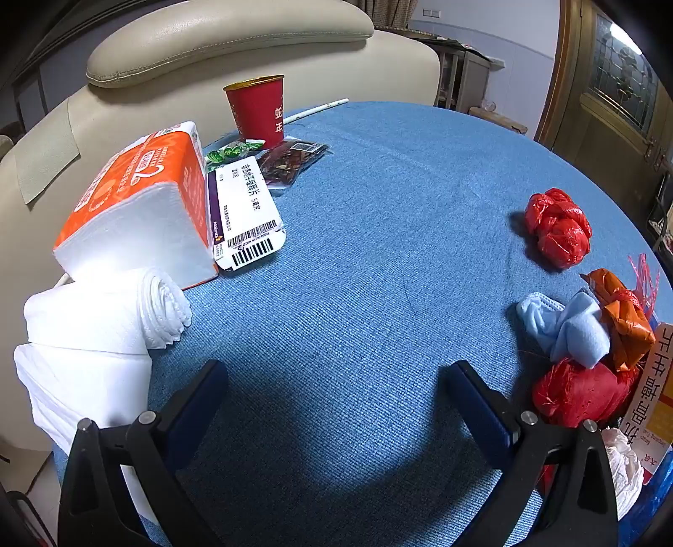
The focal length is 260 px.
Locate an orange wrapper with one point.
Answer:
(623, 320)

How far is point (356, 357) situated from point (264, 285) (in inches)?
2.54

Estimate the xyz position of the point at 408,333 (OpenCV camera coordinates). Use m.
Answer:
(0.036, 0.022, 0.123)

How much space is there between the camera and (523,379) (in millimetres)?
104

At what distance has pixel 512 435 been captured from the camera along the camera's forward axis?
0.054 metres

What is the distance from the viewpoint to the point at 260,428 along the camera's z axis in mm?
96

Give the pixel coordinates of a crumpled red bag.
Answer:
[557, 227]

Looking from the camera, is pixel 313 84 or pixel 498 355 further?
pixel 313 84

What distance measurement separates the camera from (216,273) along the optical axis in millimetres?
140

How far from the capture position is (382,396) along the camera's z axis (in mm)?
105

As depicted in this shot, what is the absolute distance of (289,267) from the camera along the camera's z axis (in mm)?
148

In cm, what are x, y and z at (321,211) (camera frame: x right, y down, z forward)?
(-1.0, -5.5, 18.0)

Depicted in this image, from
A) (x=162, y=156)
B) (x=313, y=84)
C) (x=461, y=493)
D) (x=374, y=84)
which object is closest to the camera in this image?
(x=461, y=493)

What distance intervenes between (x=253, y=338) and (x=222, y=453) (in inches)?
2.30

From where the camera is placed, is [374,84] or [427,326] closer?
[427,326]

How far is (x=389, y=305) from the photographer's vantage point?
0.435 feet

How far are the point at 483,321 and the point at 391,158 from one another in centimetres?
18.8

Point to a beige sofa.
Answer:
(210, 55)

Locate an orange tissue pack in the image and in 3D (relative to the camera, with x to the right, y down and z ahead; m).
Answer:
(139, 202), at (-0.086, -0.038, 0.085)

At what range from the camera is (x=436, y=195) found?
0.196 metres

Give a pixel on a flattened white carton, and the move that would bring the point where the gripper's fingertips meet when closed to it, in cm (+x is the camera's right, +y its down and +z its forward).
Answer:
(248, 211), offset (-5.4, -8.4, 2.0)

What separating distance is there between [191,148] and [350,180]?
0.426 feet

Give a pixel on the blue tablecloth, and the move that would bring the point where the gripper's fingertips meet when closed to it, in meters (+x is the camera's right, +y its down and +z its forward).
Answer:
(379, 211), offset (0.032, -0.091, 0.049)
